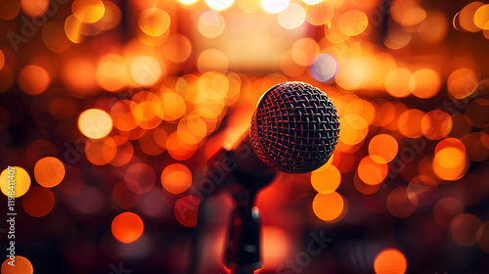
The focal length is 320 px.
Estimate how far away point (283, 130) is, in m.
0.182
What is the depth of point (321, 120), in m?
0.185
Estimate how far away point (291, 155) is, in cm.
18.3
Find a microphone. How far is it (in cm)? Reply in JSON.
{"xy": [284, 136], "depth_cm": 18.2}
